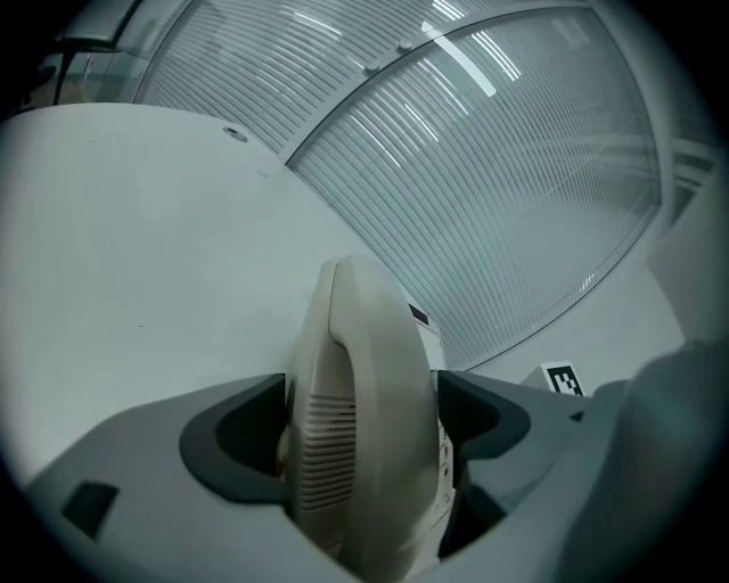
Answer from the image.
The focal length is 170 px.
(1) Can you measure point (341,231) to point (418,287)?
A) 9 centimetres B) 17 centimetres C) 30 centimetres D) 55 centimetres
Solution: C
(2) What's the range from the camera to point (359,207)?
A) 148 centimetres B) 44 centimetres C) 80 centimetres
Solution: B
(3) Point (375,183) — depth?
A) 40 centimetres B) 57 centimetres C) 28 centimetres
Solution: A
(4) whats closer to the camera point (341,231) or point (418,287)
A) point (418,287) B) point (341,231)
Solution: B
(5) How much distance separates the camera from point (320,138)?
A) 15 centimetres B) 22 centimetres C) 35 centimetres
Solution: C
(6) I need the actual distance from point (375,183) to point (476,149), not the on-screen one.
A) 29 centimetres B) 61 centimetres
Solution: A
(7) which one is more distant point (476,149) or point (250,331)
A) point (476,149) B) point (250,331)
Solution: A
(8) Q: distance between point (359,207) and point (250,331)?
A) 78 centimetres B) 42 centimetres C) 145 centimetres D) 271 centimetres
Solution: B
